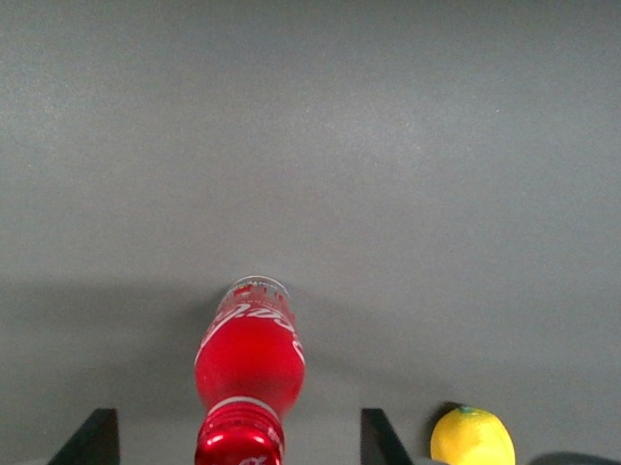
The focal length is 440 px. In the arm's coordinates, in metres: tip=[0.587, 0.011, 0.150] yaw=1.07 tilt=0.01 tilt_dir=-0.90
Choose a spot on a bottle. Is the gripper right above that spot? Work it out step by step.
Bottle: at (250, 359)
Spot straight below the gripper: (234, 419)
Offset right in the image ≈ 0.005 m
Offset up in the image ≈ 0.018 m
Image right, in the arm's axes = (cos(yaw), sin(yaw)) = (cos(1.07), sin(1.07)) = (0.480, 0.877)
Image up, in the arm's axes = (-sin(yaw), cos(yaw)) = (-0.877, 0.480)
Move = offset right × image right + offset up × image up = 0.005 × (0.480, 0.877) + 0.018 × (-0.877, 0.480) = (-0.013, 0.013) m
Target = tip + move = (0.587, 0.011) + (-0.013, 0.013) = (0.574, 0.024) m
Distance to move = √((-0.013)² + 0.013²) = 0.018 m
Lined up (within 0.02 m)? 0.018 < 0.02, so yes
